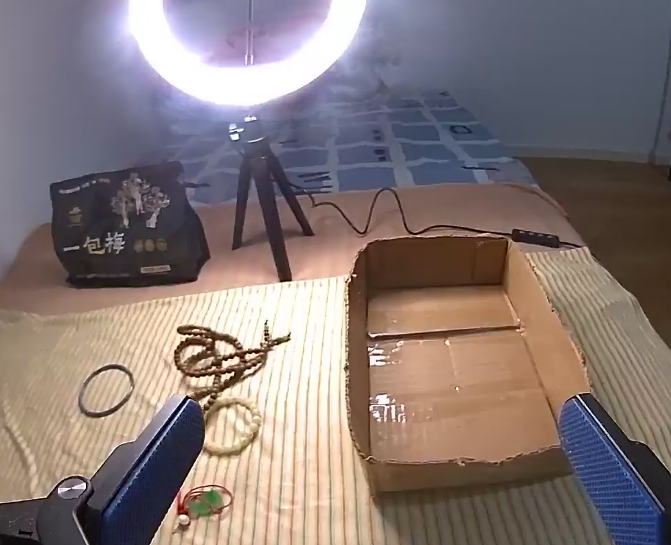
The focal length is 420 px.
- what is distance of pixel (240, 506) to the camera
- Pixel (240, 506) sits 28.1cm from the camera.
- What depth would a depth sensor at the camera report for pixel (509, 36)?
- The range from the camera to pixel (509, 36) is 145.6cm.
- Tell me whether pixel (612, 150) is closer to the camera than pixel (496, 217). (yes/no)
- No
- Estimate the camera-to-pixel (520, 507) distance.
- Seen from the camera, pixel (520, 507) lies at a depth of 25.2cm.
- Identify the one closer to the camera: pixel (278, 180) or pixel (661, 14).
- Between pixel (278, 180) and pixel (661, 14), the one more in the foreground is pixel (278, 180).
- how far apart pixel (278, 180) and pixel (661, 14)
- A straight line from pixel (278, 180) to pixel (661, 14) would be 201.6cm long.
